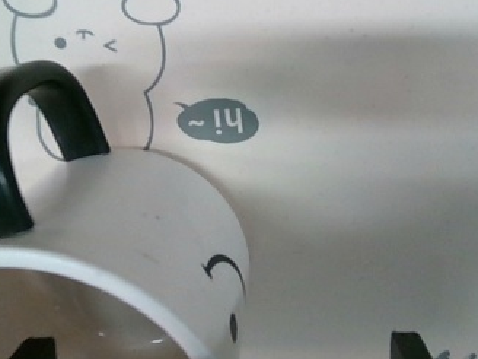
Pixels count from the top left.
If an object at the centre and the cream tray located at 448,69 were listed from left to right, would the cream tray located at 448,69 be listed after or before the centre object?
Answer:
After.
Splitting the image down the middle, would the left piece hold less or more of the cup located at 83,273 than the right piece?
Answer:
More.
